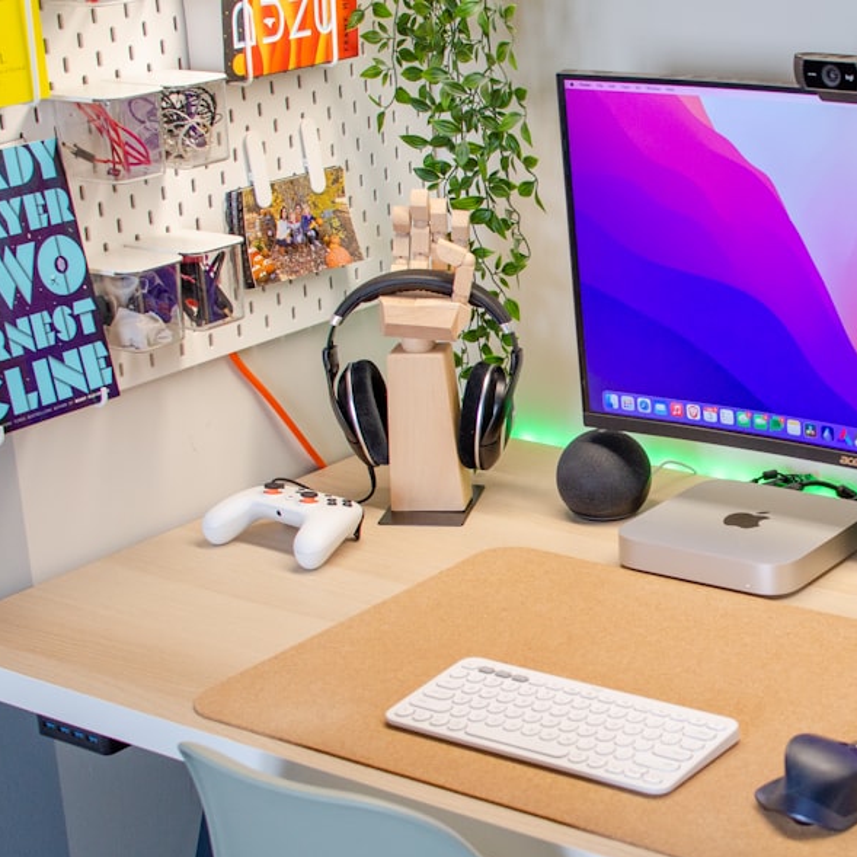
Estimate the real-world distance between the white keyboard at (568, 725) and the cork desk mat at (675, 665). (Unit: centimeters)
About 14.9 cm apart.
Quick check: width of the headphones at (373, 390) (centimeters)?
19.9 cm
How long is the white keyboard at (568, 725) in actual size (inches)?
close to 11.1 in
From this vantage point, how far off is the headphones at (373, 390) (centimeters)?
It's roughly 261.3 cm from the lens.
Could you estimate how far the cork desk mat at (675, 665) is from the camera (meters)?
Estimated at 2.273 m.
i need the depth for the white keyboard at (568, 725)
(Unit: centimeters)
216.0 cm, roughly.
